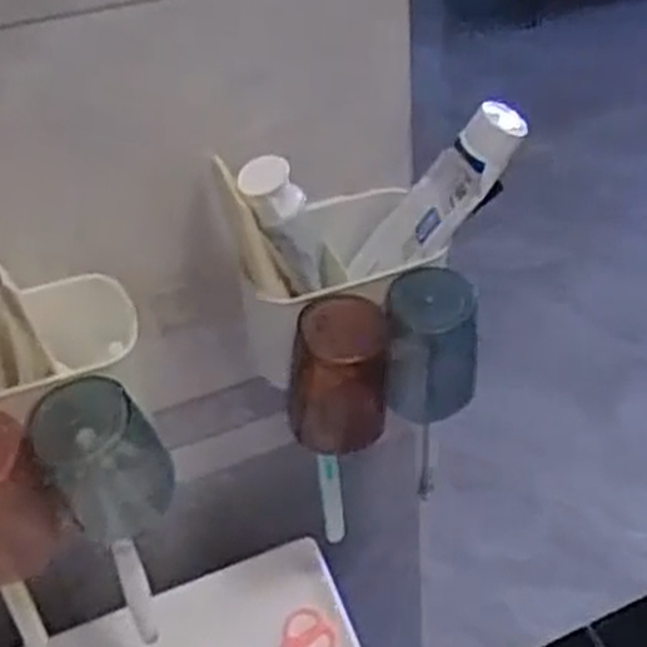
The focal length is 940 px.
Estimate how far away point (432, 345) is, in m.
0.56
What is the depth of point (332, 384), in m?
0.54
